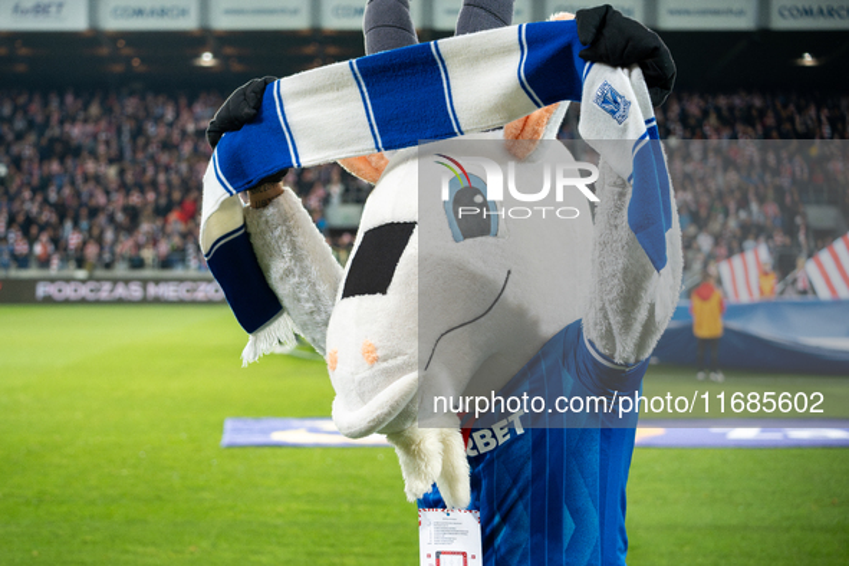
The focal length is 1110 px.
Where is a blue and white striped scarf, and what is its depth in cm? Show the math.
Position in the image: (395, 124)
Edge pixels: (206, 197), (624, 72)
Apparent span = √((624 − 206)² + (197 − 72)²) = 436 px
Actual span ≈ 75.0 cm
Depth = focal length × actual span ÷ apparent span = 1110 × 75.0 ÷ 436 = 190.9 cm
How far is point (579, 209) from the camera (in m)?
1.971
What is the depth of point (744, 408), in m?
2.049
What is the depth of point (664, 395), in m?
1.994
